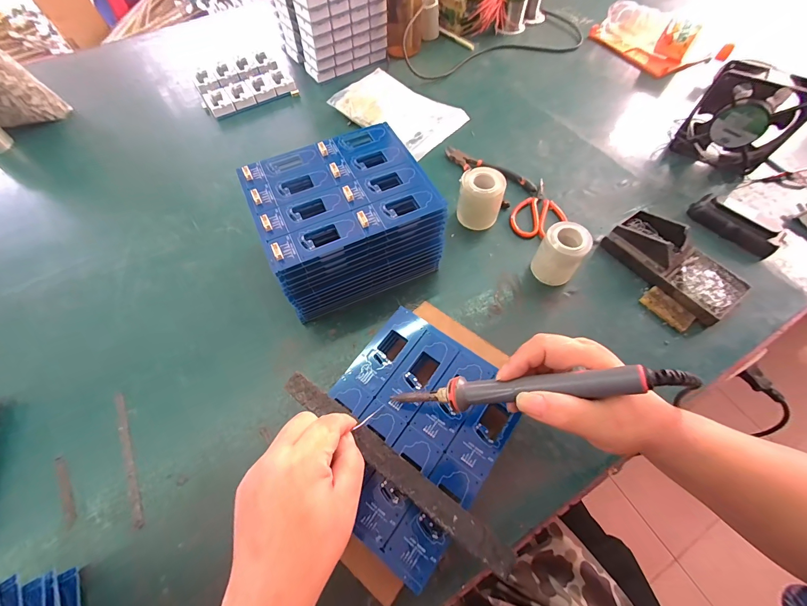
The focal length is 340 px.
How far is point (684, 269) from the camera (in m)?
0.413
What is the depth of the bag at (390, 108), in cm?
60.3
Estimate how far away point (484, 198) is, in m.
0.446
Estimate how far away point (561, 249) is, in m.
0.402
